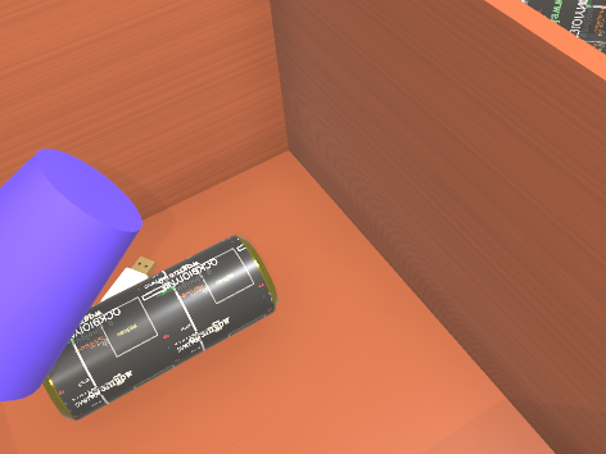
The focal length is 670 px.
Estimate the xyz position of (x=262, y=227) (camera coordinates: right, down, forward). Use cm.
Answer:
(-2.8, 0.0, 46.1)

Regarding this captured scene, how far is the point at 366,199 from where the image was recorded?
1.368 feet

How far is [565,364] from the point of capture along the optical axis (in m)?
0.302

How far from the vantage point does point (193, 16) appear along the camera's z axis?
38.6 centimetres

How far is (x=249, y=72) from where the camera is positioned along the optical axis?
43.7 centimetres

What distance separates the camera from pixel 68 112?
384 mm

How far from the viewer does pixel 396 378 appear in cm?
38.3

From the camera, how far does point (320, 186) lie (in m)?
0.481

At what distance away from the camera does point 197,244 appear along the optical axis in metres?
0.456

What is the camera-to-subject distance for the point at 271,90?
1.500ft
